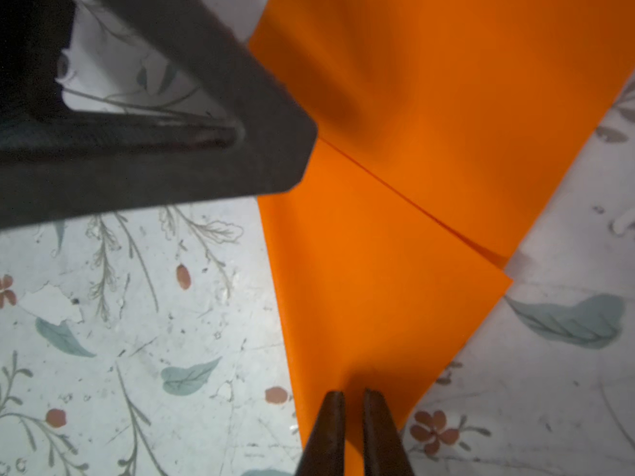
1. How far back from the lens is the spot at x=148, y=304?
roughly 12.6 centimeters
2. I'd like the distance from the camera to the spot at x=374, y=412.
roughly 8.2 centimeters
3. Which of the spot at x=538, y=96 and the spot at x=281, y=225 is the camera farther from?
the spot at x=281, y=225
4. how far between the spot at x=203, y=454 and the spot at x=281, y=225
roughly 8.2 centimeters
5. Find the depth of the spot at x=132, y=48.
roughly 12.1 centimeters
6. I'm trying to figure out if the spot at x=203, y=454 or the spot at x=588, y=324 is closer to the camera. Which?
the spot at x=588, y=324
